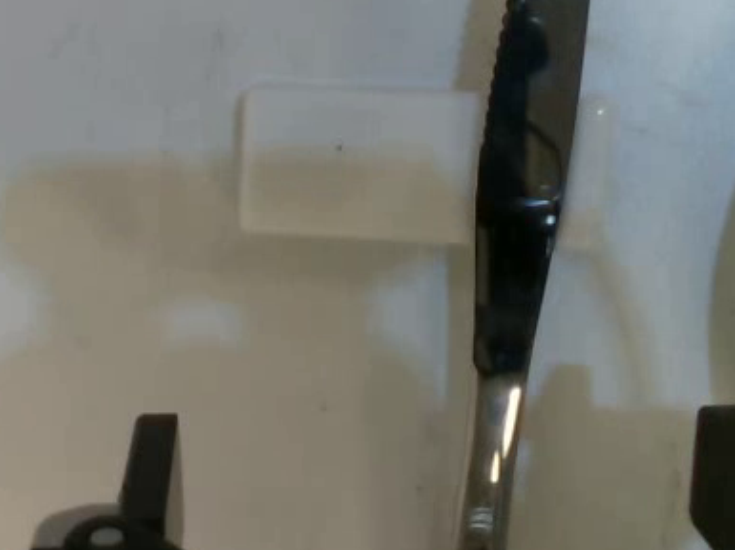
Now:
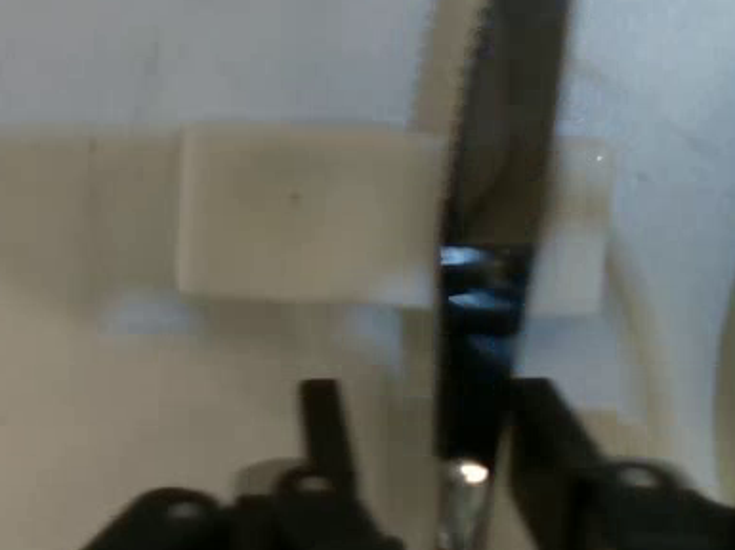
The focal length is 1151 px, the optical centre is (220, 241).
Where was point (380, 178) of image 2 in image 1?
[415, 132]
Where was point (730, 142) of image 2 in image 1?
[719, 100]
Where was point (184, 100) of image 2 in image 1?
[248, 69]
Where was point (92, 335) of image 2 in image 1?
[169, 271]
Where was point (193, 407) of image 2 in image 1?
[255, 333]
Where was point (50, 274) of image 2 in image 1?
[134, 219]
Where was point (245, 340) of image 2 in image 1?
[299, 275]
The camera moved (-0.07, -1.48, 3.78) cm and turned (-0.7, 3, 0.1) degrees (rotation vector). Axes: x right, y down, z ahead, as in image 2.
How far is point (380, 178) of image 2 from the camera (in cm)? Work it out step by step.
Same point in image 1: (415, 132)
Lens distortion: small
Without the rotation = (415, 132) rotated by (0.7, -3, -0.1) degrees = (353, 118)
Disparity in y = 118 − 178 = -60 px
Pixels from centre = 118 − 241 = -123 px
Depth = (focal length × move down − pixels from centre × move ahead) ÷ disparity = (1151 × (-1.48) − (-123) × 3.78) ÷ (-60) = (-1703.48 − (-464.94)) ÷ (-60) = -1238.54 ÷ (-60) = 20.6 cm
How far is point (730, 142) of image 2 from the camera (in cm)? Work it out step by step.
Same point in image 1: (719, 100)
Lens distortion: small
Without the rotation = (719, 100) rotated by (0.7, -3, -0.1) degrees = (649, 88)
Disparity in x = 649 − 730 = -81 px
Pixels from centre = 649 − 220 = 429 px
Depth = (focal length × move right − pixels from centre × move ahead) ÷ disparity = (1151 × (-0.07) − 429 × 3.78) ÷ (-81) = (-80.57 − 1621.62) ÷ (-81) = -1702.19 ÷ (-81) = 21.0 cm
